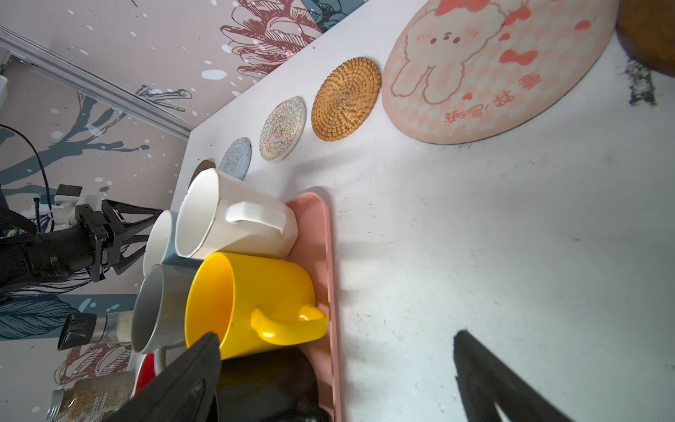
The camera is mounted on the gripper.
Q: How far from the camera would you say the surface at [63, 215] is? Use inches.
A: Depth: 14 in.
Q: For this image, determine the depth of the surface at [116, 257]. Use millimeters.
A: 351 mm from the camera.
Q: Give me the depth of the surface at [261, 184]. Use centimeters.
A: Roughly 38 cm.
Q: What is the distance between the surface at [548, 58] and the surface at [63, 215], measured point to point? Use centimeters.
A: Roughly 59 cm.
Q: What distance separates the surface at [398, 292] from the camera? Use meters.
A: Roughly 0.20 m from the viewpoint.
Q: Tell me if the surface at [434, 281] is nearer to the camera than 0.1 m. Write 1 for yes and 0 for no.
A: 0
